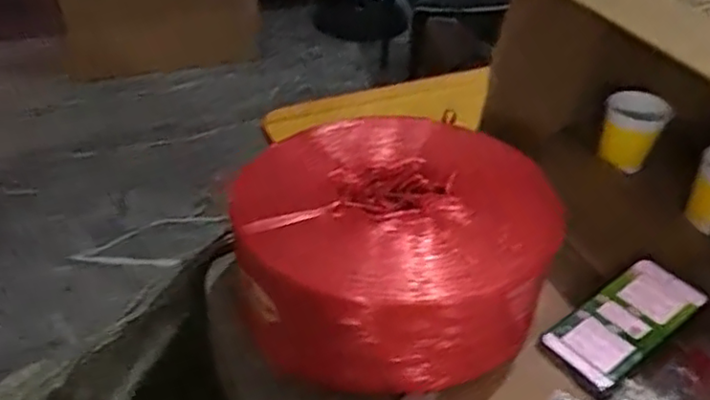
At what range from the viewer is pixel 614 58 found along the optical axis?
0.875 meters

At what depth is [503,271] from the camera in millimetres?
500

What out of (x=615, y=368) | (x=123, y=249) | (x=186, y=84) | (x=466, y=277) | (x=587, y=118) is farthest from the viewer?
(x=186, y=84)

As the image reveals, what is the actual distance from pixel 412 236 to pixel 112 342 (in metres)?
0.324

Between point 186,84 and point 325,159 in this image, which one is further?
point 186,84

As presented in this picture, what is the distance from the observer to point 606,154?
81.7cm

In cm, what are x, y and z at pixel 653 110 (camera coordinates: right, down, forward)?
(36.6, -11.0, 79.8)

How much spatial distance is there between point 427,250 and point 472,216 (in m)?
0.058

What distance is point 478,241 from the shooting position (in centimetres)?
52.8

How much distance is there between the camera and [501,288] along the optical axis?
1.619 ft

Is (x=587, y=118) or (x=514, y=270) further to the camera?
(x=587, y=118)

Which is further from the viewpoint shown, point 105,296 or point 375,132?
point 105,296

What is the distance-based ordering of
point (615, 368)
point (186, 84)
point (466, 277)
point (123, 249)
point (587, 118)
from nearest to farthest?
point (466, 277)
point (615, 368)
point (587, 118)
point (123, 249)
point (186, 84)

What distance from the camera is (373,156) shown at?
2.054ft

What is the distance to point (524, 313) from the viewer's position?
0.559 m

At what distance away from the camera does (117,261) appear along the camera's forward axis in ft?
5.428

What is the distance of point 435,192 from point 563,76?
0.383 metres

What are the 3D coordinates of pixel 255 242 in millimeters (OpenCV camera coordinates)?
(-84, 36, 528)

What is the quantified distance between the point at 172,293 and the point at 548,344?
380mm

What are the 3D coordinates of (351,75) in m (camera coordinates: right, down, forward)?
(-0.013, -0.460, 2.351)

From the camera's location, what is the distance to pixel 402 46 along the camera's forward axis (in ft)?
7.780

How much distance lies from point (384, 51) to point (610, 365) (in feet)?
6.126

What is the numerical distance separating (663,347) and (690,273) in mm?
105
